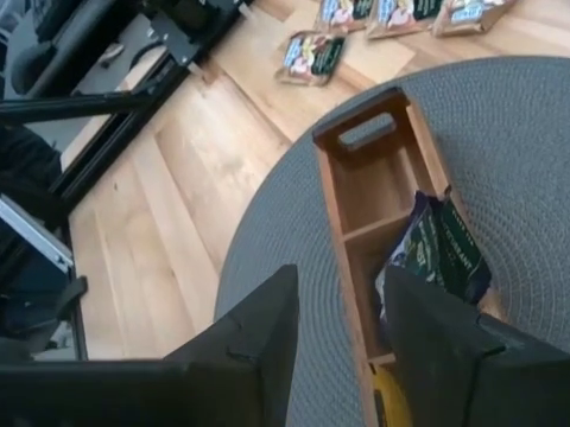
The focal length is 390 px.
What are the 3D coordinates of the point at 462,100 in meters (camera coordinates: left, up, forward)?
(-0.136, 0.087, 0.286)

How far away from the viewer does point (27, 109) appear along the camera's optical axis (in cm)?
50.7

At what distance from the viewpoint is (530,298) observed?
0.688ft

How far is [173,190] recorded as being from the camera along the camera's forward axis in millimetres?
474

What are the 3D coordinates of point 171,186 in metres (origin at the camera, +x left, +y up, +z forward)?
(0.138, 0.033, 0.480)

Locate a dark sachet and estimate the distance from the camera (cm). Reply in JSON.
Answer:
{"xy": [441, 247], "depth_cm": 19.1}

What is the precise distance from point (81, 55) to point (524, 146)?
2.701 ft

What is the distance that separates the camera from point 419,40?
0.34 meters

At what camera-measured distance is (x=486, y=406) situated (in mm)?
57

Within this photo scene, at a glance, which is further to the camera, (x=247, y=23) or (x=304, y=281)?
(x=247, y=23)

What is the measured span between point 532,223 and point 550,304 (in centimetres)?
4.9

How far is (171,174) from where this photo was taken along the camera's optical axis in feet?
1.61

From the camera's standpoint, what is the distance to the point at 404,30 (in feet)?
1.15

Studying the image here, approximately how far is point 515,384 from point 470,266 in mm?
139

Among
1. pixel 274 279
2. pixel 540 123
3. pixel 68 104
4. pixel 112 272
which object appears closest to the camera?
pixel 274 279

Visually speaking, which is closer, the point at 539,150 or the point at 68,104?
the point at 539,150

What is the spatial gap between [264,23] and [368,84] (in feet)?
0.74

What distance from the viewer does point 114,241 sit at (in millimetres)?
509
